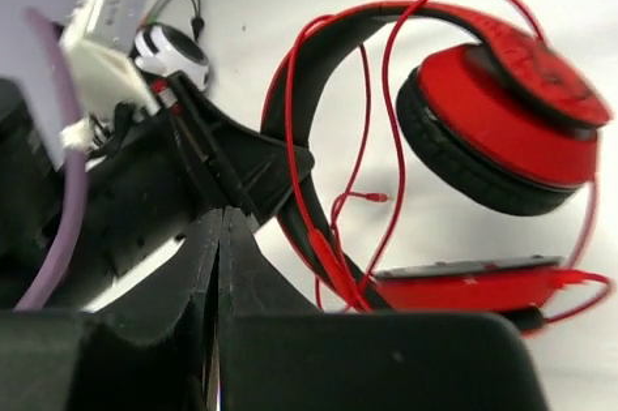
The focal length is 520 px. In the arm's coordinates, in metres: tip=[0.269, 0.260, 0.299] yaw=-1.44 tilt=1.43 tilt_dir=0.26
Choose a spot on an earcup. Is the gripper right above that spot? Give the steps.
Earcup: pixel (471, 174)
Spot straight below the gripper: (401, 294)
Error right in the image ≈ 0.046 m
Error up in the image ≈ 0.034 m
Image right, in the arm's axes = (cos(yaw), sin(yaw)) = (cos(-1.44), sin(-1.44)) = (0.130, -0.991)
Image up, in the arm's axes = (-sin(yaw), cos(yaw)) = (0.991, 0.130)
Move = error right · image right + error up · image up = 0.046 · (0.130, -0.991) + 0.034 · (0.991, 0.130) = (0.040, -0.041) m
Target = tip + move = (0.269, 0.260) + (0.040, -0.041) = (0.309, 0.219) m
Length of the move = √(0.040² + (-0.041)²) = 0.057 m
Lined up (within 0.02 m)? 0.057 ≥ 0.02, so no
